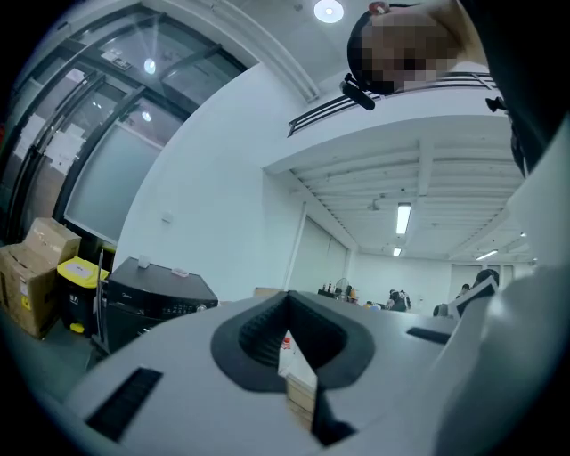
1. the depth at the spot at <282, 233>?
approx. 2.25 metres
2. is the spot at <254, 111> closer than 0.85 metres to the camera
no
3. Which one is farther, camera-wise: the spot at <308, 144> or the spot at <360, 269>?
the spot at <360, 269>
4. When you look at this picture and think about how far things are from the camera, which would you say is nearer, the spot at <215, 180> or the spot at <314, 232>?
the spot at <215, 180>
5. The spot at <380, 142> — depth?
approx. 1.04 metres
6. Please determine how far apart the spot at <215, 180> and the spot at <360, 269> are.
approx. 6.07 metres
